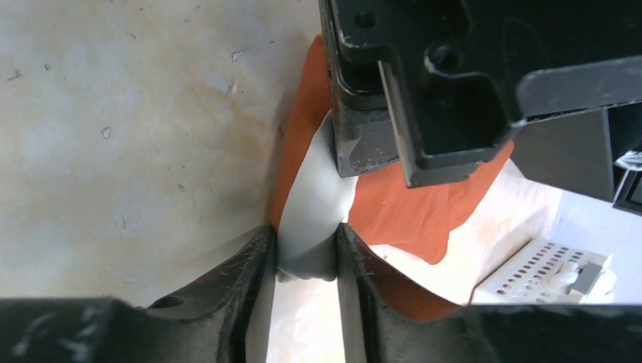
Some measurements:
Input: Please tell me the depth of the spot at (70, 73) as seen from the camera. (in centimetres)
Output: 8.8cm
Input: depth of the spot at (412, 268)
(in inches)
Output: 10.3in
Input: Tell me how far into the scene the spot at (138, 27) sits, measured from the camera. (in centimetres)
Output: 9.5cm
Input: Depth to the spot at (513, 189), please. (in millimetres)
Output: 369mm
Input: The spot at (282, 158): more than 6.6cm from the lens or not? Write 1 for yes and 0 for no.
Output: 1
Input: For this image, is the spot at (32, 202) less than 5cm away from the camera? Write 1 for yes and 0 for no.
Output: 0
